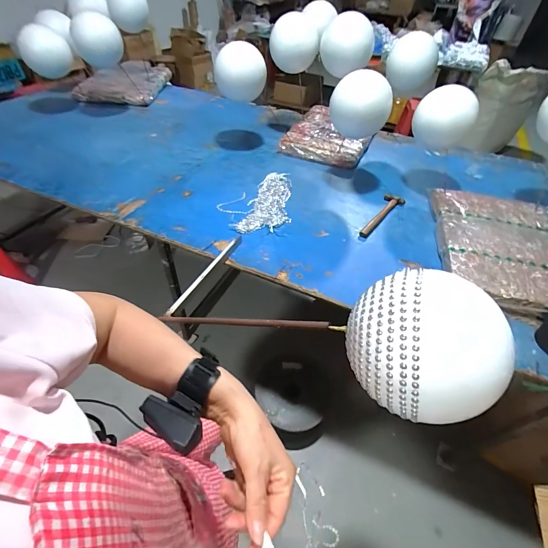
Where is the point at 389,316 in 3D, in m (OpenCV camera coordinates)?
(0.137, 0.050, 0.362)

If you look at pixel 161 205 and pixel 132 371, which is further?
pixel 161 205

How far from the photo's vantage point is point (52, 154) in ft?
4.631

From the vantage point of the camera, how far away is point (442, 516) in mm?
1081

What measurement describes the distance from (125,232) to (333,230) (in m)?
1.506

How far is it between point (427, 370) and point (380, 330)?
64mm

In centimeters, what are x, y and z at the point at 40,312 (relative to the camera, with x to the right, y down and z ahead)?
(-19.1, 3.2, 25.0)

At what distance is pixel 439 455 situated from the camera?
1.145 metres

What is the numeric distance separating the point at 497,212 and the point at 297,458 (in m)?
1.148

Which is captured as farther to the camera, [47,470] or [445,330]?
[445,330]

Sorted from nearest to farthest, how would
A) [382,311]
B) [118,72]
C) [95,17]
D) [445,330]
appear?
[445,330] → [382,311] → [95,17] → [118,72]

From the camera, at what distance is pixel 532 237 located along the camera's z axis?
0.957 metres

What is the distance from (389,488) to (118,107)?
2.344m

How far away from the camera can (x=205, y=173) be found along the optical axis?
1330mm

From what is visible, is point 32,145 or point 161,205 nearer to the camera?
point 161,205

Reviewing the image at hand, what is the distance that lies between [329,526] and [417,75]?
2.074 meters

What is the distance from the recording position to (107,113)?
70.37 inches

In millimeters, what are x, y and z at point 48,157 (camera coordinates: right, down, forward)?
(-1036, -534, 1404)

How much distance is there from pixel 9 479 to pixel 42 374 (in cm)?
6.3

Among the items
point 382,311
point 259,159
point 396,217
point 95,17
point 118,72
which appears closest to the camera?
point 382,311

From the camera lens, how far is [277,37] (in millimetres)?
1379

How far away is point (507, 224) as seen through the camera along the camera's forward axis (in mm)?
1010

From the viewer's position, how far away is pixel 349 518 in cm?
104.9
